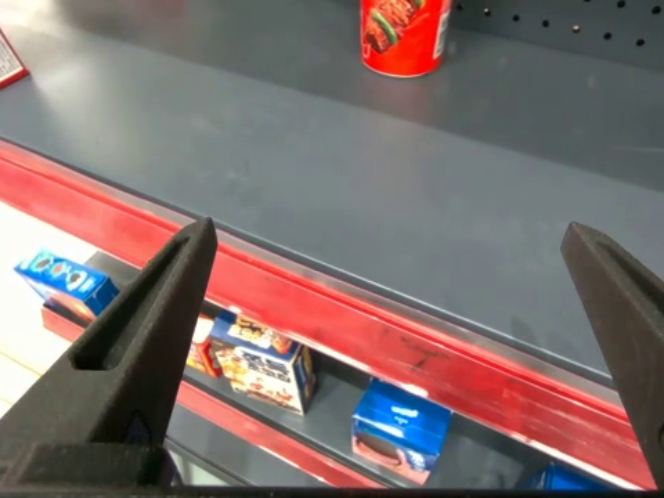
Depth to pixel (588, 42), please. I need it in centimetres. Tell me briefly.
Somewhere near 37.4 centimetres.
So how far away from us is pixel (368, 216) in this picture? I need it in centimetres. Answer in a sentence.
It's about 28.6 centimetres away.
I'd like the distance from the camera to pixel (91, 190). I need it in centimetres. Answer in a sentence.
It's 30.7 centimetres away.
Quick sanity check: pixel (157, 372) more than 3.8 centimetres out from the camera?
Yes.
Camera distance of pixel (47, 170)? I need it in centimetres. Tell me briefly.
Depth: 31.7 centimetres.
Report the depth value at pixel (349, 291). I need it in centimetres. Answer in a sentence.
Its depth is about 25.9 centimetres.
Give me the range from the camera to pixel (170, 121). I need it in centimetres. Answer in a sentence.
It's 34.4 centimetres away.
